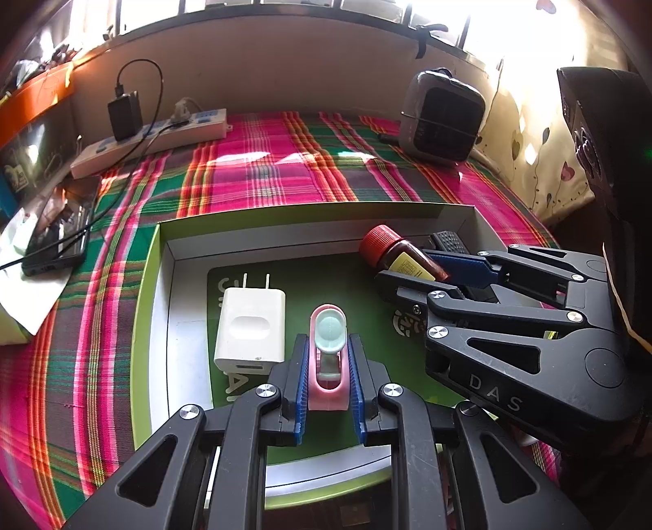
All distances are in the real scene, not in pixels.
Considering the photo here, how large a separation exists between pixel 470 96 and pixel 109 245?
435mm

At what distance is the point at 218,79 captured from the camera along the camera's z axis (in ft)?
1.02

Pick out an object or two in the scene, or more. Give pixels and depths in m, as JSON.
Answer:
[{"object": "white charger", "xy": [250, 328], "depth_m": 0.110}, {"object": "pink clip", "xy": [327, 346], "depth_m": 0.107}, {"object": "green-lined box", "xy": [162, 261], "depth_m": 0.128}]

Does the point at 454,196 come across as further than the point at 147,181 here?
Yes

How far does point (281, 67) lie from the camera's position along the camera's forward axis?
324mm

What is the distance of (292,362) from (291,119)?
382 mm

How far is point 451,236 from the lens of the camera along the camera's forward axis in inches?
6.74

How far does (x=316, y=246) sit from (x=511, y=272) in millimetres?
127

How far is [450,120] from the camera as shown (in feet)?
0.84

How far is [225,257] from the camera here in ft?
0.51

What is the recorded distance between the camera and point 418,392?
4.78 inches

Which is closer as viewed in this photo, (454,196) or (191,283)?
(191,283)

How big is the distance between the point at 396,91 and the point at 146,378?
0.56 meters

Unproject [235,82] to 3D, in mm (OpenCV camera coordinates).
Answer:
(-158, -344, 325)

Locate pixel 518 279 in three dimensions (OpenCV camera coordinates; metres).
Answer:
(0.112, 0.001, 0.114)

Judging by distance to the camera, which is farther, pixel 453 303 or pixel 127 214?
pixel 127 214

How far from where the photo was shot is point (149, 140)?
0.23m

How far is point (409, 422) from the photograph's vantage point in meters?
0.06
